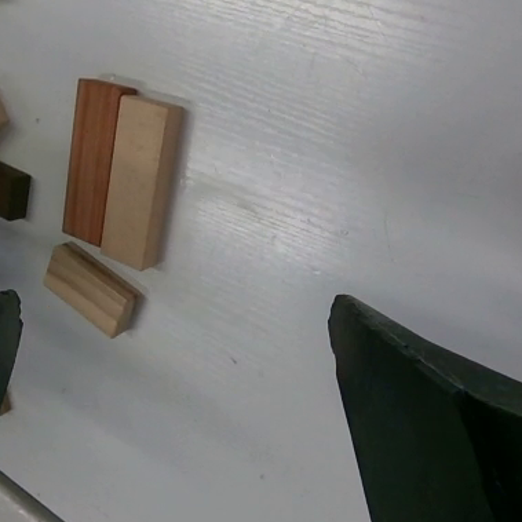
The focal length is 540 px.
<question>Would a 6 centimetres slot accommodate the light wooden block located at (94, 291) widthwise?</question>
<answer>Yes</answer>
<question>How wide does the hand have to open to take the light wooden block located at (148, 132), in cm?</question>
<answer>3.2</answer>
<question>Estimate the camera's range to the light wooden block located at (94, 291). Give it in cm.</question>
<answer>31.5</answer>
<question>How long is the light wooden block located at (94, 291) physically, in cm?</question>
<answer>6.1</answer>
